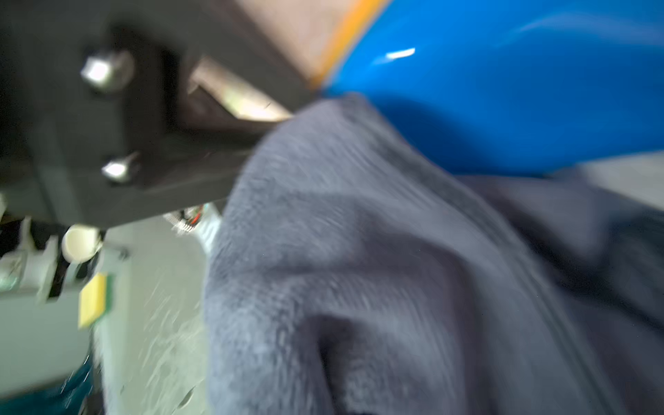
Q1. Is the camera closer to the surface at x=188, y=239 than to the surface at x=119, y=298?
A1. Yes

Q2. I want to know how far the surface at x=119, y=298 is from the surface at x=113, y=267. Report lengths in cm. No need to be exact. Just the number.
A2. 8

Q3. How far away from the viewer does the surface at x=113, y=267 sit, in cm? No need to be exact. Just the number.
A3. 49

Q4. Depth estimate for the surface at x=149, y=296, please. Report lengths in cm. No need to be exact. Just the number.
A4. 35

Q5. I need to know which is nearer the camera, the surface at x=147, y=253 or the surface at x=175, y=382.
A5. surface at x=175, y=382

